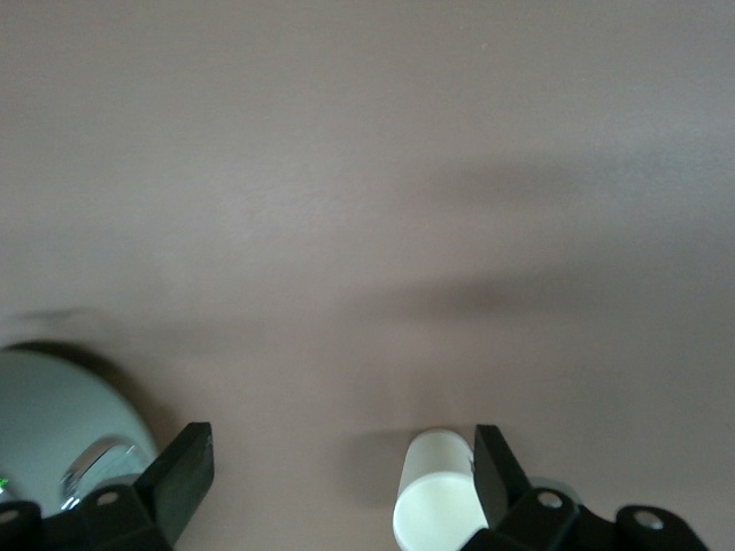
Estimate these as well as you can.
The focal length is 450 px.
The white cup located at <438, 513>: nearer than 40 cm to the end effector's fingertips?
yes
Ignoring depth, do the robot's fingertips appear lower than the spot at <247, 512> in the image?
no
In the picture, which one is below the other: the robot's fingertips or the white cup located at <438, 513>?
the white cup located at <438, 513>
